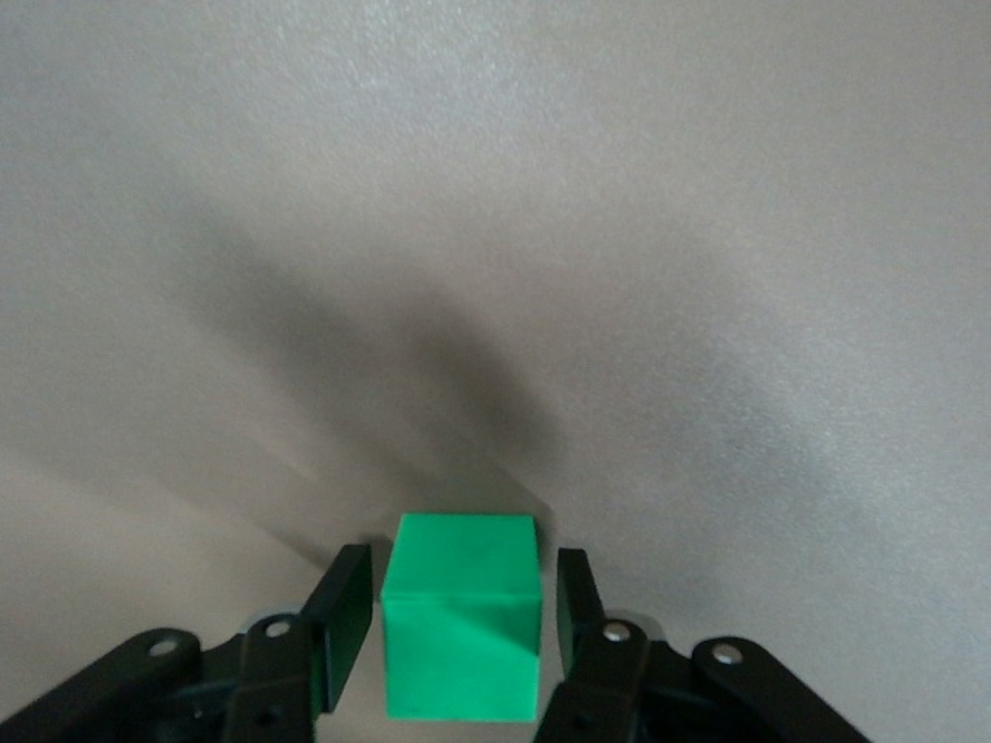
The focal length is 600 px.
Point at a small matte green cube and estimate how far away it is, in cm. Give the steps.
Location: (462, 635)
Edge pixels: (382, 616), (540, 619)
Size in pixels = sqrt((540 - 382)^2 + (619 - 616)^2) = 158 px
Physical size: about 3.2 cm
Depth = focal length * physical size / size in pixels = 600 * 3.2 / 158 = 12.2 cm
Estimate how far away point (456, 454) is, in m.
0.152
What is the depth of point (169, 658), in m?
0.104
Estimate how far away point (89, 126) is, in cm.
13.2
